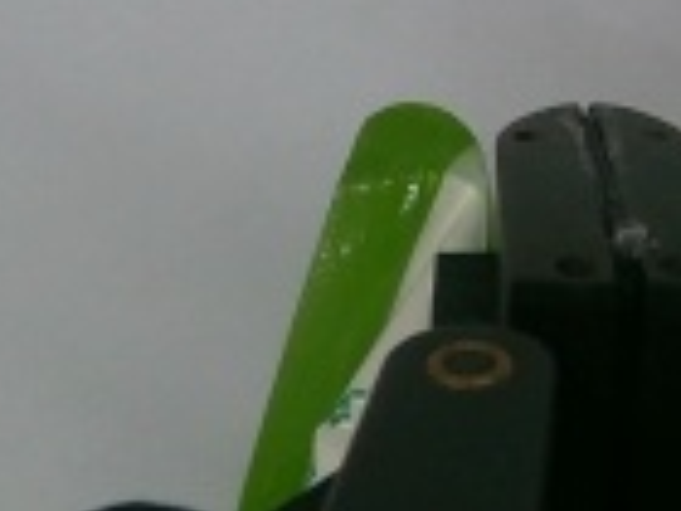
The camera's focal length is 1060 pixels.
Query: Which of the two, the spot at (197, 284) or the spot at (610, 313), is further from the camera? Reply in plain English.
Result: Farther: the spot at (197, 284)
Query: Measure the straight-line distance from the spot at (201, 382) to the spot at (610, 313). Reply in plain English.
Result: It's about 7.4 cm.
Query: Is the gap between the camera and the spot at (201, 382) smaller than 9.2 cm? (yes/no)
Result: No.
Query: Work out how far the spot at (119, 328) is from the camera's viewpoint. Reply in plain English.
Result: The depth is 14.7 cm.
Query: Find the depth of the spot at (352, 60). Reply in plain English.
Result: About 14.0 cm.
